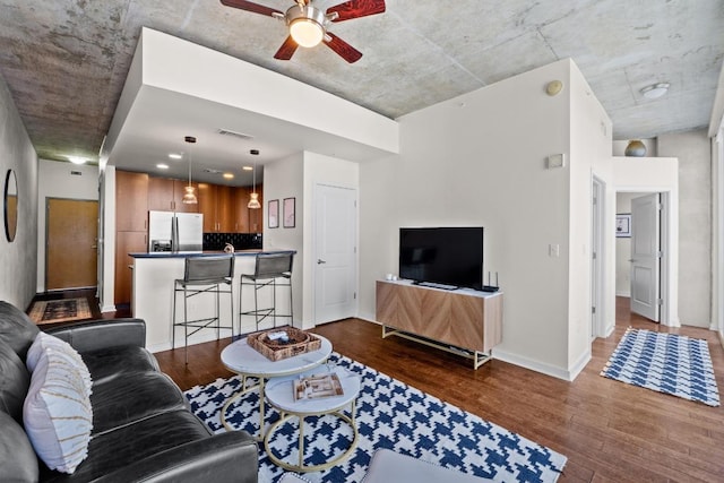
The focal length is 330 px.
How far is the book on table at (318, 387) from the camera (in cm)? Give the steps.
Opposite edges: (293, 389), (341, 383)
Physical size ≈ 28.8 cm
Apparent size = sqrt((341 - 293)^2 + (389 - 383)^2) = 48 px
Distance = focal length * physical size / apparent size = 330 * 28.8 / 48 = 198.0 cm
